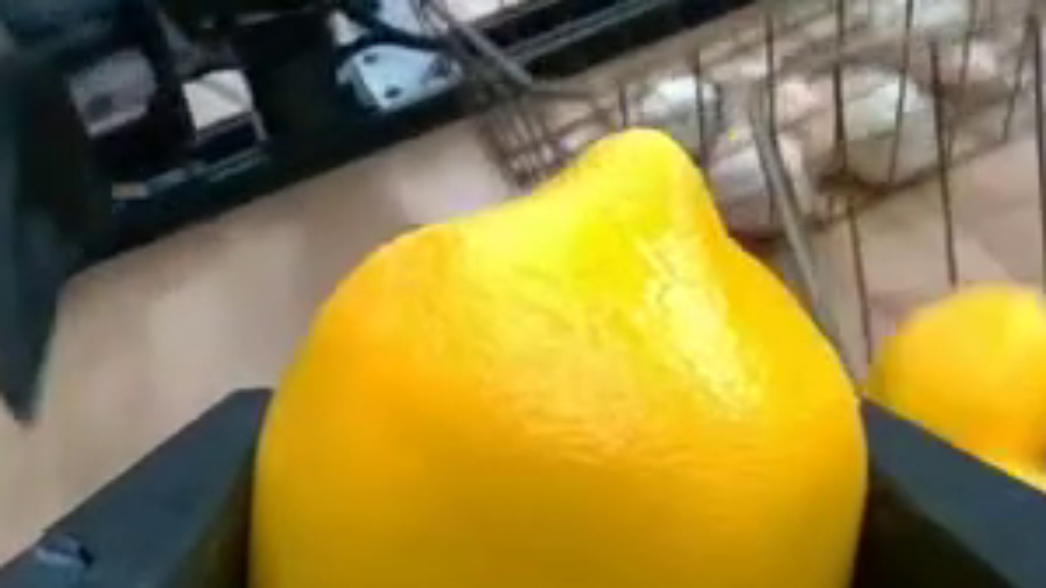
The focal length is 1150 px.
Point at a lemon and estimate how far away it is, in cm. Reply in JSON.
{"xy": [564, 442], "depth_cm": 7.5}
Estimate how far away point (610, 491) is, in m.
0.074
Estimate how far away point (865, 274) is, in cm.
43.7
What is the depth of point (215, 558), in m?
0.081
